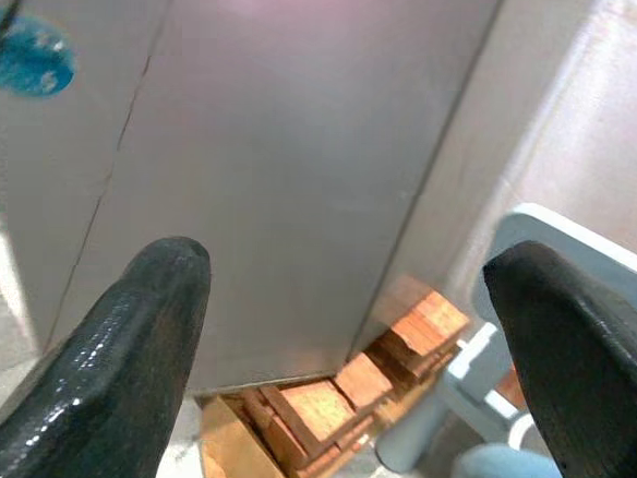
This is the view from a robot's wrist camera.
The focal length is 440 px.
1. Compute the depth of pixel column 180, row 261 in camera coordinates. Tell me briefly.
Pixel column 180, row 261 lies at roughly 85mm from the camera.
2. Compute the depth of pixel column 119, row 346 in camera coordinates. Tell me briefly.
Pixel column 119, row 346 lies at roughly 62mm from the camera.
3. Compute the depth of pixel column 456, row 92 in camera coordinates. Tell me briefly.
Pixel column 456, row 92 lies at roughly 526mm from the camera.
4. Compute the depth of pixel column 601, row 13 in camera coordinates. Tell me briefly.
Pixel column 601, row 13 lies at roughly 652mm from the camera.
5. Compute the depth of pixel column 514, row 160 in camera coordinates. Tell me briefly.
Pixel column 514, row 160 lies at roughly 797mm from the camera.
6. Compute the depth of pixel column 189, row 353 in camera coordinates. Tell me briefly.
Pixel column 189, row 353 lies at roughly 85mm from the camera.
